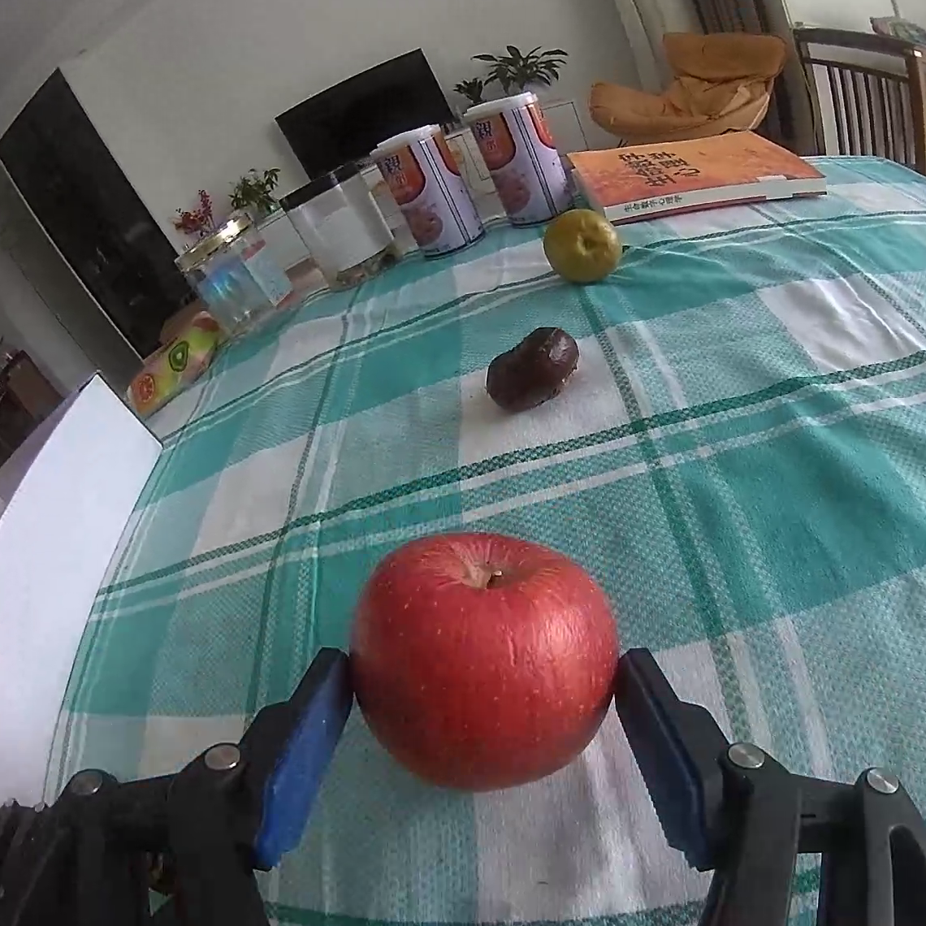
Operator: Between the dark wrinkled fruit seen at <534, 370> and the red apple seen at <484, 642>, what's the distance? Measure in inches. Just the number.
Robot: 5.6
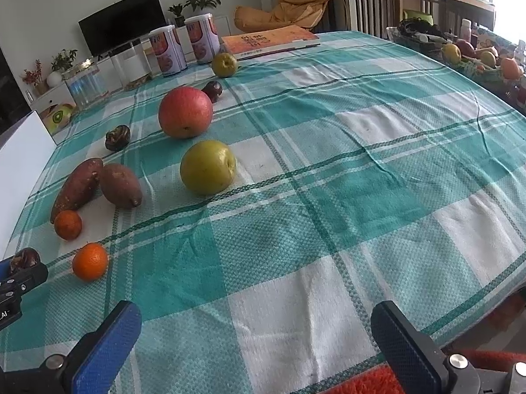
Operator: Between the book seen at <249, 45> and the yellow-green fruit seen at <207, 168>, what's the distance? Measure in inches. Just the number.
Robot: 18.0
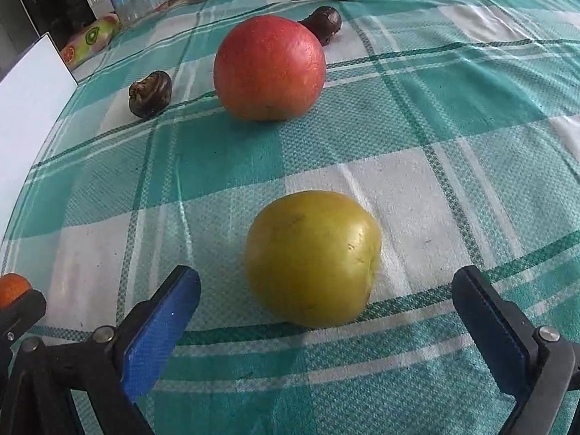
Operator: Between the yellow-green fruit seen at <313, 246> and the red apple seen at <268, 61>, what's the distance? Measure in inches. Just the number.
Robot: 4.0
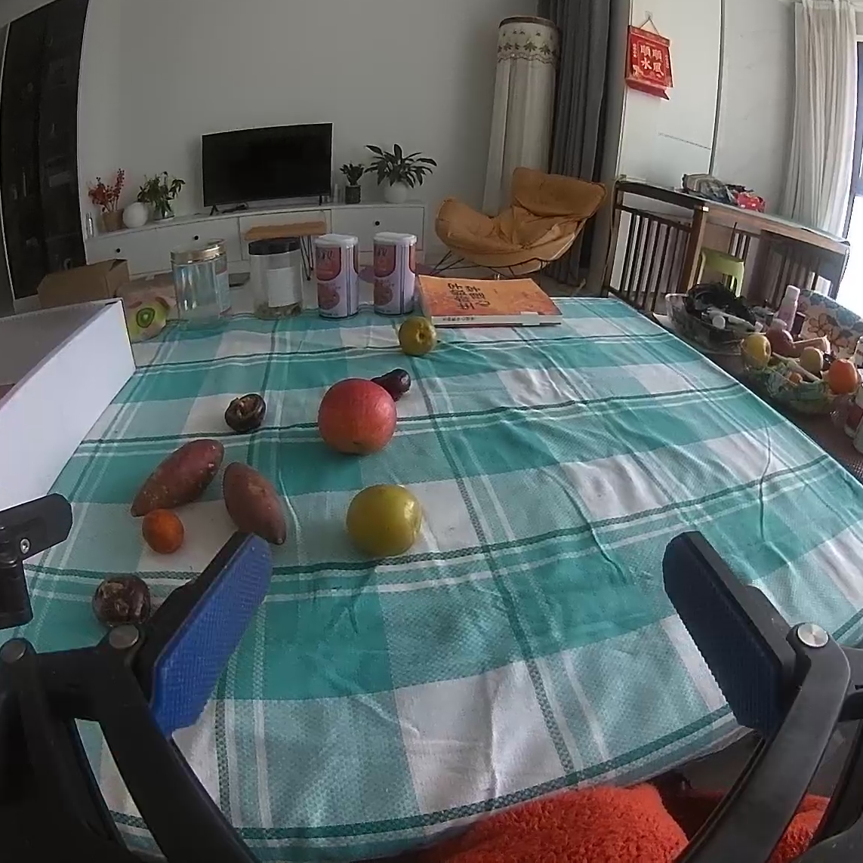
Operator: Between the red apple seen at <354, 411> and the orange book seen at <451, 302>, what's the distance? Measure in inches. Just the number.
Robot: 14.3
